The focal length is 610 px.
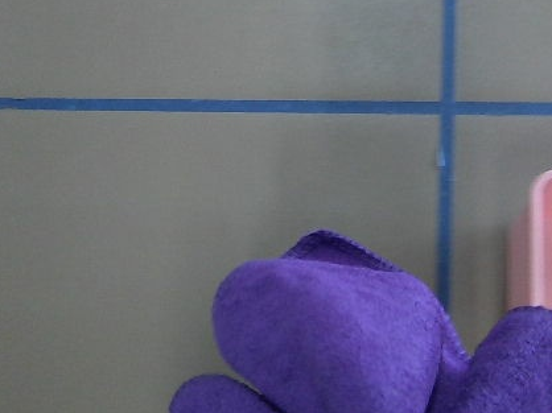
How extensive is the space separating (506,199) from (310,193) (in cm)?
13.8

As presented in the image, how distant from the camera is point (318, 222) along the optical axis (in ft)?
1.440

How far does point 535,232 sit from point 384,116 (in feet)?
0.528

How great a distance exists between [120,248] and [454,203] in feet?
0.802

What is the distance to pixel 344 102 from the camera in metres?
0.453

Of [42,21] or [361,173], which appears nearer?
[361,173]

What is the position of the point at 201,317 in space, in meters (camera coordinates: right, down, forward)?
(-0.052, 0.078, 0.439)

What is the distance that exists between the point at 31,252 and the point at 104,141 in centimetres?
9.9

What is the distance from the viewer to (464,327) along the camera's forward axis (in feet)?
1.348

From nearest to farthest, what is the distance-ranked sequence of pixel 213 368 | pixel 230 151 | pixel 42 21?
pixel 213 368, pixel 230 151, pixel 42 21

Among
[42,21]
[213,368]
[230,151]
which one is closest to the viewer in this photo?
[213,368]

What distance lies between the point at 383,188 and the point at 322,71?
0.333ft

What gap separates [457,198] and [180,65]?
236mm

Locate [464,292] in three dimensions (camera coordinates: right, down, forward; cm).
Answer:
(12.9, 5.9, 41.5)

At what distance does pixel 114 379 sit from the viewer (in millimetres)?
441

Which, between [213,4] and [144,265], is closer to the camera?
[144,265]

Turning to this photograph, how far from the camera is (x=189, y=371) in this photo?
433 millimetres

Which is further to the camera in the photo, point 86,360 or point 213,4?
point 213,4

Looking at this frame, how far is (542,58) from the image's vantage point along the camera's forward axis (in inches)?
17.12

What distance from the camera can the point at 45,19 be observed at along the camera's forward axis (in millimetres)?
507

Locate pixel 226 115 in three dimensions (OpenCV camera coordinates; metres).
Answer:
(-0.038, -0.070, 0.466)

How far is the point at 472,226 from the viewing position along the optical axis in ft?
1.384

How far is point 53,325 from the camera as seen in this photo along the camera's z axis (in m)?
0.455
